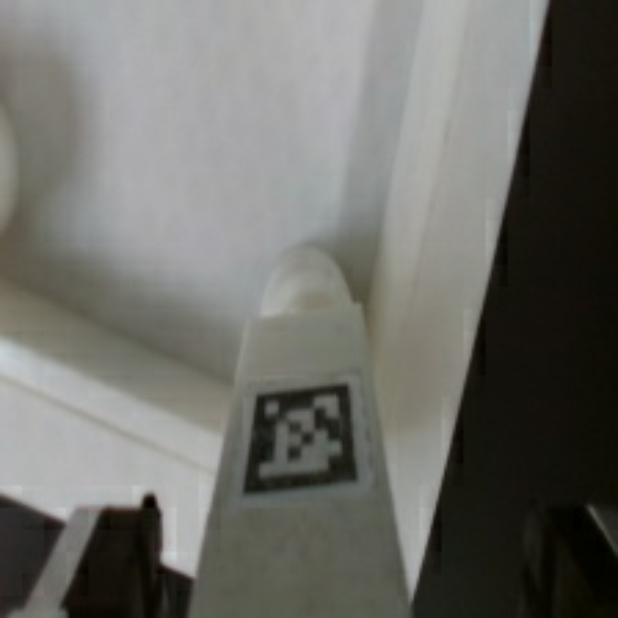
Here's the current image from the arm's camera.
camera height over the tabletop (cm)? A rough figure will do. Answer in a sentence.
The camera is 15 centimeters above the tabletop.
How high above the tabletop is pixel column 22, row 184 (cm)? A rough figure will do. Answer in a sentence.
Measured up from the tabletop, pixel column 22, row 184 is at 0 centimeters.
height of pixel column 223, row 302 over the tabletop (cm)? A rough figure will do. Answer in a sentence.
Pixel column 223, row 302 is 0 centimeters above the tabletop.
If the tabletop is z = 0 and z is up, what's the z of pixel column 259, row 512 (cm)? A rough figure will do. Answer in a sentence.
Measured up from the tabletop, pixel column 259, row 512 is at 8 centimeters.
